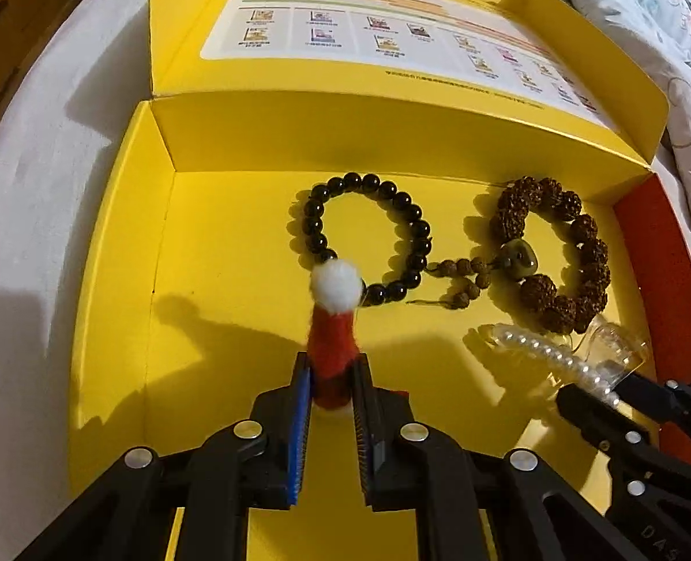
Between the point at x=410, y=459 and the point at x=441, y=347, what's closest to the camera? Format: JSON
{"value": "point at x=410, y=459"}

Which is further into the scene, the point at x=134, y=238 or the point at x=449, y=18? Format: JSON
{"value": "point at x=449, y=18"}

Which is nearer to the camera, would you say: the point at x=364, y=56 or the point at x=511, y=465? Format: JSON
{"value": "point at x=511, y=465"}

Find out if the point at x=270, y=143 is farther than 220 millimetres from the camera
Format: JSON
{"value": false}

